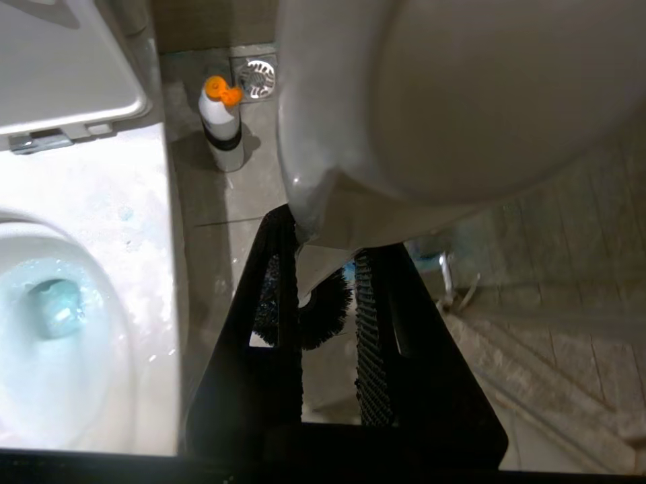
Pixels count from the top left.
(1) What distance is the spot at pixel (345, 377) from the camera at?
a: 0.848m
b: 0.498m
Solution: a
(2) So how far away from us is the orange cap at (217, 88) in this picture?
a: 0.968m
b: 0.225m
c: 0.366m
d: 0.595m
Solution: d
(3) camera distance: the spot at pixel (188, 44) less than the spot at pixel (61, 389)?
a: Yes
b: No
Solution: b
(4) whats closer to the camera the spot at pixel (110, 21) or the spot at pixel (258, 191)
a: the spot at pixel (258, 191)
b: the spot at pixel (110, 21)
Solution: b
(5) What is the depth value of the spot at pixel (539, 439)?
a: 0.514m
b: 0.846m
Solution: b
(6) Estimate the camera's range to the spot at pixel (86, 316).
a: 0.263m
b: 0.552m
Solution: b
